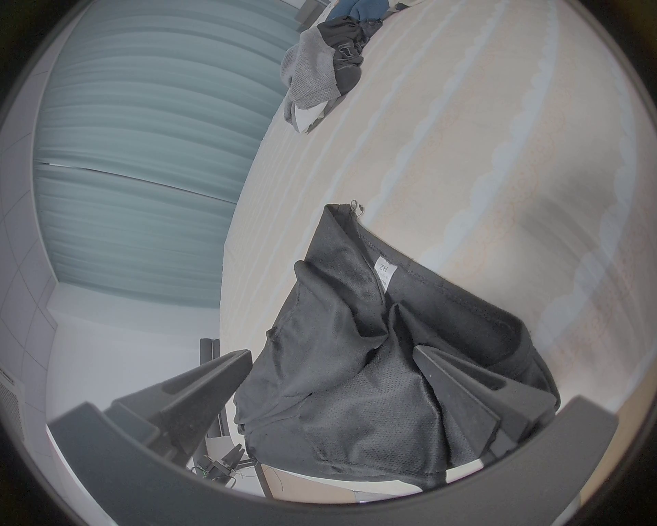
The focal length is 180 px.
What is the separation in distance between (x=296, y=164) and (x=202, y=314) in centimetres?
258.1

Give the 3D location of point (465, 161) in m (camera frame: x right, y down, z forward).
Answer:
(0.093, -0.069, 0.091)

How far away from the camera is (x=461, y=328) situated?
79 mm

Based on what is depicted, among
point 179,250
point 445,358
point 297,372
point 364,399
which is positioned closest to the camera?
point 445,358

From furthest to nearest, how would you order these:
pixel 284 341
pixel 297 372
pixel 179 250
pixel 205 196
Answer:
pixel 179 250 > pixel 205 196 > pixel 284 341 > pixel 297 372

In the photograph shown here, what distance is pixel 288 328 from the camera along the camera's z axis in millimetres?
203

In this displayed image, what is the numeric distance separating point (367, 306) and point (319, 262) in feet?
0.24

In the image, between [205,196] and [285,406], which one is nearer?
[285,406]

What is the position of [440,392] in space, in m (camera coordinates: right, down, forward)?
(0.051, 0.059, 0.061)

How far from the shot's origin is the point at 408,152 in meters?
0.13

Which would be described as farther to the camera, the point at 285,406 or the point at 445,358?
the point at 285,406

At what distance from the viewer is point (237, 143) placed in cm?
112.0

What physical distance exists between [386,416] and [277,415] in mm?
199

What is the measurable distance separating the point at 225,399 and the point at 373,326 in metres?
0.09

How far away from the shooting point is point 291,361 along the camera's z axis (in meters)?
0.19

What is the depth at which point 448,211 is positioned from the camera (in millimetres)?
100

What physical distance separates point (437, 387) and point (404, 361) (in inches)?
1.12

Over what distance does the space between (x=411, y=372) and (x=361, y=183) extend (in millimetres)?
168

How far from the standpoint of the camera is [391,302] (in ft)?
0.40

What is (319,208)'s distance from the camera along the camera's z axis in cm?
22.4

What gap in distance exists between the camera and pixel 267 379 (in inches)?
9.63

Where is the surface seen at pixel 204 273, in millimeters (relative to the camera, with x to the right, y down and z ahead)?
(-1437, 122, 1800)

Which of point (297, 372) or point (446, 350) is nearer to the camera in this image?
point (446, 350)
